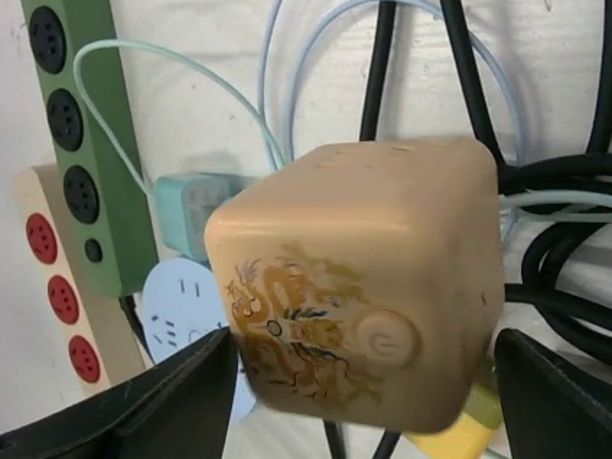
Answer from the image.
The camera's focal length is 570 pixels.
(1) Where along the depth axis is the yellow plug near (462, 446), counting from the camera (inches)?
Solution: approx. 8.6 in
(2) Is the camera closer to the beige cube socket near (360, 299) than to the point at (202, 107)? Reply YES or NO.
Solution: YES
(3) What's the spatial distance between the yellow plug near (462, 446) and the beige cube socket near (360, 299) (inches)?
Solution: approx. 5.3 in
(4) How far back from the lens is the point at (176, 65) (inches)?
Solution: approx. 12.8 in
